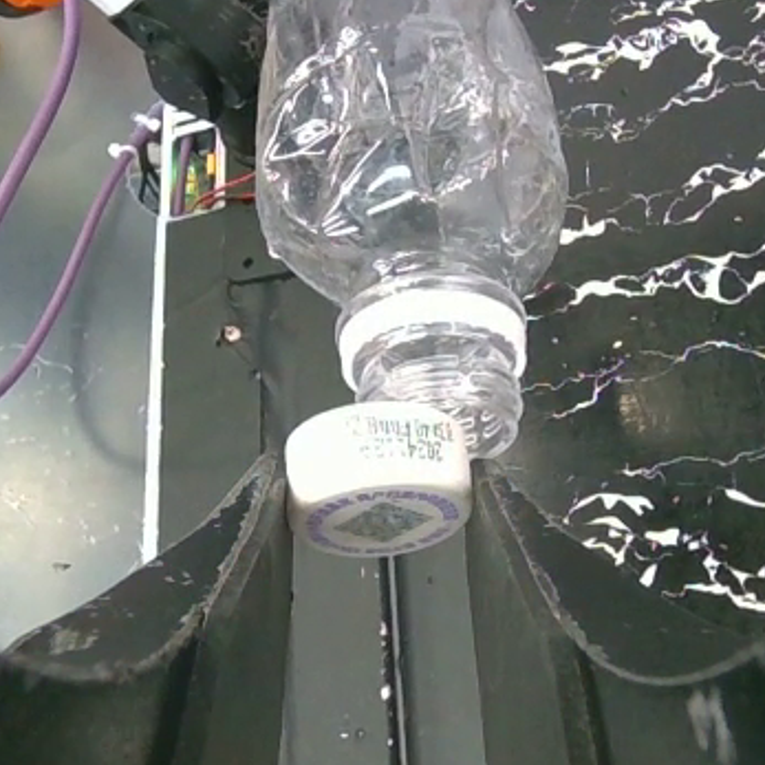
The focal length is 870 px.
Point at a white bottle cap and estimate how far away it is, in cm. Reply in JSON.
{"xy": [380, 486], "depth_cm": 12.1}
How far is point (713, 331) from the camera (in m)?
0.406
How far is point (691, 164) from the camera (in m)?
0.437
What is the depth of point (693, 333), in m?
0.409
